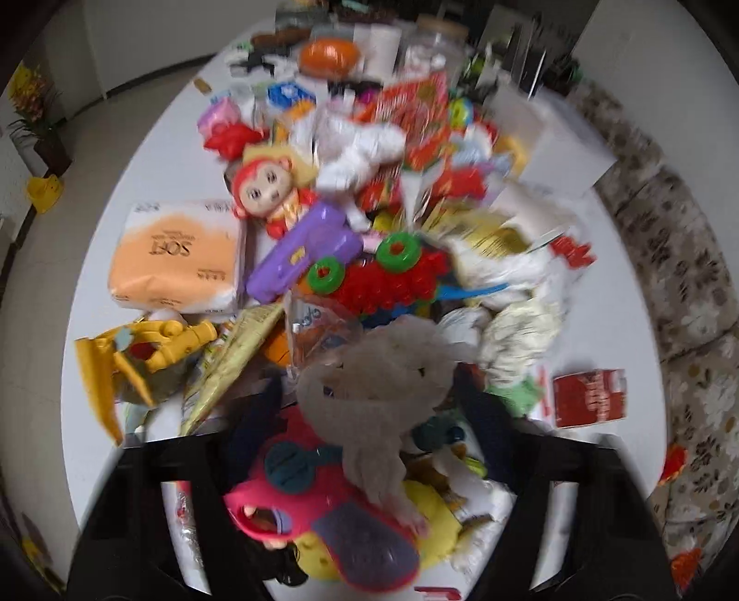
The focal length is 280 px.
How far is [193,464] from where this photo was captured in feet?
0.181

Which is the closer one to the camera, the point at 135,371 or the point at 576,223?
the point at 135,371

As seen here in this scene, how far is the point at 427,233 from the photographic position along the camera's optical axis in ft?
0.447

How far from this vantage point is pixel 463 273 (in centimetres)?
14.6

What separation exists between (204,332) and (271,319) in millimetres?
63

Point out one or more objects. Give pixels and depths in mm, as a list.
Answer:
- crumpled white tissue [384,384]: 105 mm
- orange tissue pack [178,254]: 173 mm
- pink toy gun [324,504]: 100 mm
- yellow digger toy [182,345]: 145 mm

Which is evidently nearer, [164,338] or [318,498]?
[318,498]

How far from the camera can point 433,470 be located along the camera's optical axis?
132mm

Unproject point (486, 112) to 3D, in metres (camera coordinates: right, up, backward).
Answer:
(0.185, 0.303, -0.360)

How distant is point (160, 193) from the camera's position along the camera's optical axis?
0.830 feet

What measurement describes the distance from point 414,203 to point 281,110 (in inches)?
11.92

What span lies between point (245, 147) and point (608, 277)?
503mm

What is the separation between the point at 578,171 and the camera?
0.306 meters

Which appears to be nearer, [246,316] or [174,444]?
[174,444]

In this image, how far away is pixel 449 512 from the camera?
0.385ft

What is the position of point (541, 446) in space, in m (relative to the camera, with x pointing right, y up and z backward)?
(0.046, -0.040, -0.060)

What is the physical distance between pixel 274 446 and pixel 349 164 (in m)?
0.162

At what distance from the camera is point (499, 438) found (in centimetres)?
7.3
